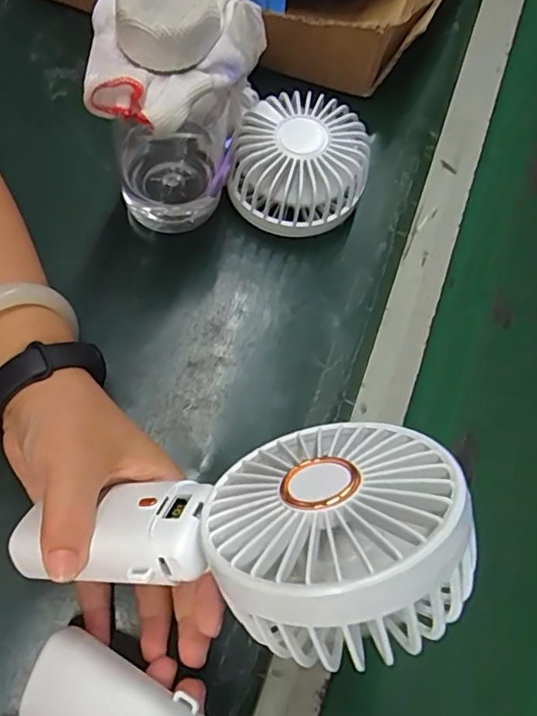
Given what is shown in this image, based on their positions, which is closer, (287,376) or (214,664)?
(214,664)

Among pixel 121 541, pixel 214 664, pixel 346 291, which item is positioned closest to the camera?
pixel 121 541

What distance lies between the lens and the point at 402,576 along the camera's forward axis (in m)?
0.16

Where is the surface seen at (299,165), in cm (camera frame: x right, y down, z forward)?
(1.7, -11.4, 33.8)

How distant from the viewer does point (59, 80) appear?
0.39 metres

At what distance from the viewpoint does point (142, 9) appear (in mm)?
227

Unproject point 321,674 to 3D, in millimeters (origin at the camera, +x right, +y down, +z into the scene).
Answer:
(26, 167, 304)

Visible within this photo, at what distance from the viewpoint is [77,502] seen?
219 millimetres

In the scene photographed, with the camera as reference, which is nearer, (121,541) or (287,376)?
(121,541)

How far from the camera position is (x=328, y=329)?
353mm

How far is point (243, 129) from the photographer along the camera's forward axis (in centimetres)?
34.6

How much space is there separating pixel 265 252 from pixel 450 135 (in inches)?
7.52

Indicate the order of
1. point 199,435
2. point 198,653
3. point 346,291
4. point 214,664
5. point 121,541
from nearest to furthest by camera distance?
1. point 121,541
2. point 198,653
3. point 214,664
4. point 199,435
5. point 346,291

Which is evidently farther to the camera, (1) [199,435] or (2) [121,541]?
(1) [199,435]

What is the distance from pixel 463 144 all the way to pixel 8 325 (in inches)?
13.60

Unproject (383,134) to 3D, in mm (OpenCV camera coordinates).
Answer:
(80, -160, 419)

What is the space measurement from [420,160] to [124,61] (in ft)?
0.74

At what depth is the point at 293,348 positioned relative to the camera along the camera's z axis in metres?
0.35

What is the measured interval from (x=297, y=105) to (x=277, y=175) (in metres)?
0.05

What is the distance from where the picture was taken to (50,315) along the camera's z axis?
0.28m

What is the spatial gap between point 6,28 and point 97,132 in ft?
0.39

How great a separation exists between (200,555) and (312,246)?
229 mm

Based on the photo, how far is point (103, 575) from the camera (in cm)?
22.6
